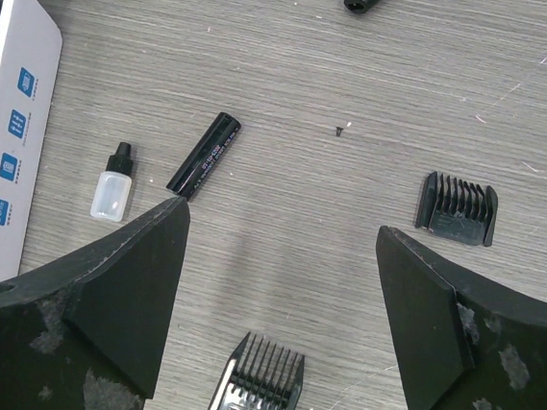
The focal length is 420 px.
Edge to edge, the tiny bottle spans 2.0 centimetres.
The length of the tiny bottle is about 5.3 centimetres.
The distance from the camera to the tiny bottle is 27.6 centimetres.
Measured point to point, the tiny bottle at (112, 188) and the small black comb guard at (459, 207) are 23.1 centimetres apart.
